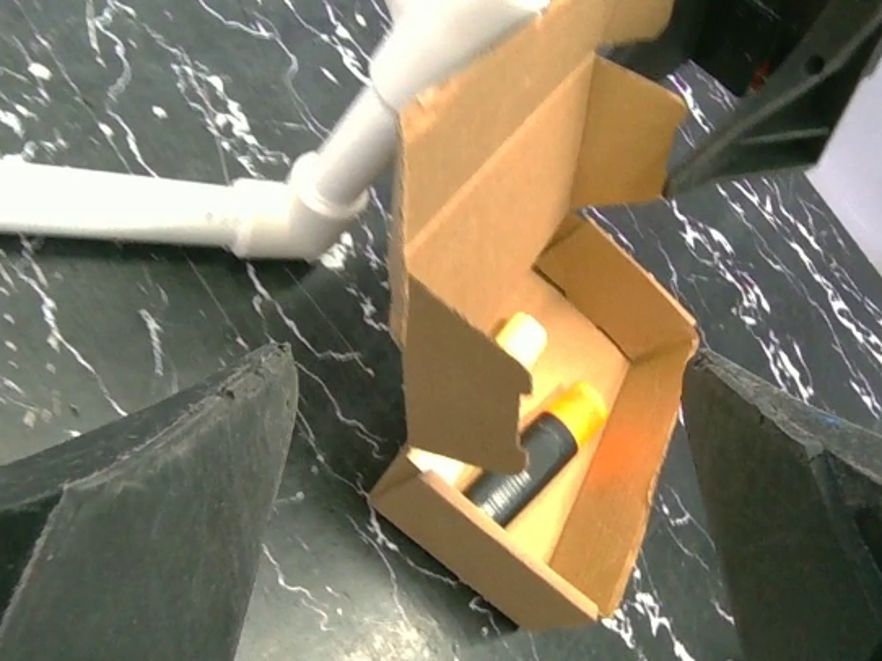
> Tell me the sideways distance I'd have to cover to line up with the paper box located at 537,140. No need to be exact.
Right 2 cm.
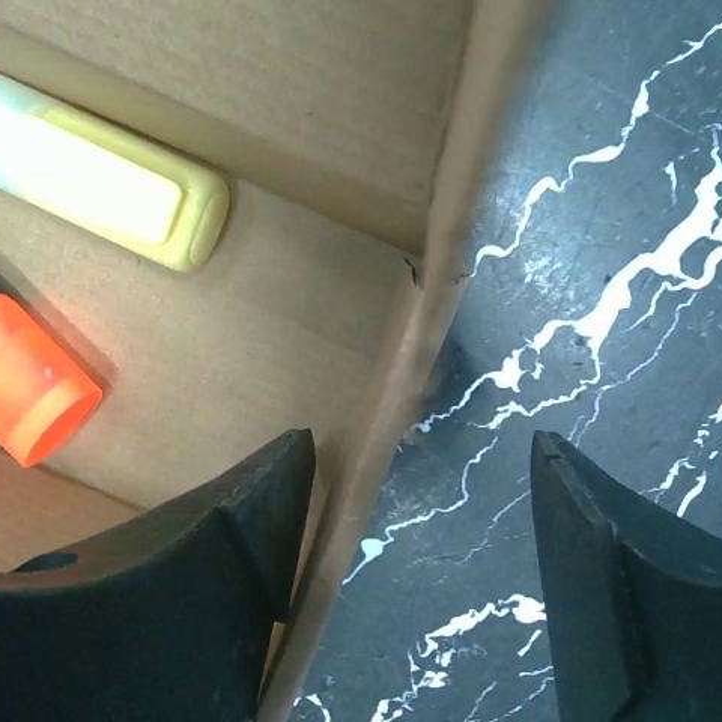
> Tell me the sideways distance I'd have to cover to line up with the yellow highlighter located at 2,131. No need to be exact.
Left 9 cm.
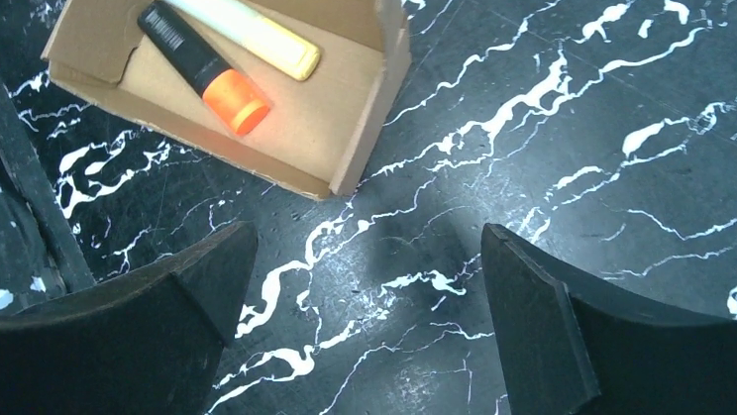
> Tell me the sideways distance I'd have to cover to line up with the yellow highlighter located at 274,44. No need to be exact.
Left 6 cm.
